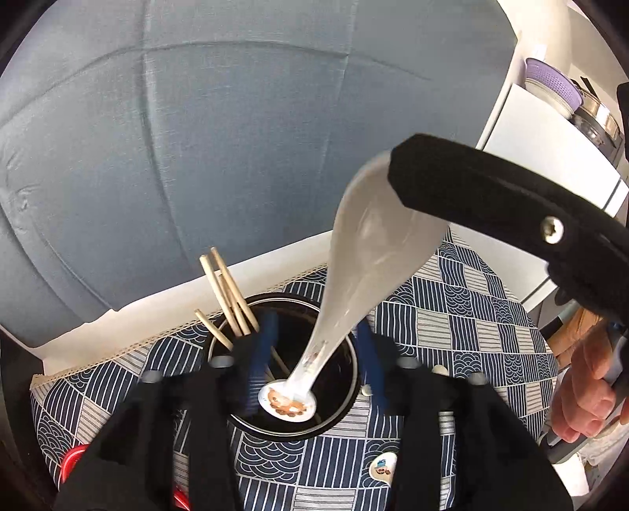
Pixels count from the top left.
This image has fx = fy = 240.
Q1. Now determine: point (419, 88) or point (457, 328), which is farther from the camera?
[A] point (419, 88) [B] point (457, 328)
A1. B

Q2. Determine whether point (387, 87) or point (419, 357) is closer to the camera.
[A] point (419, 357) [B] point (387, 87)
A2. B

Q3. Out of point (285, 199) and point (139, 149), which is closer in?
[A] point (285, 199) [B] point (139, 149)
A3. B

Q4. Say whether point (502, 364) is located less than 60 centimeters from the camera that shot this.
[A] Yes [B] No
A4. A

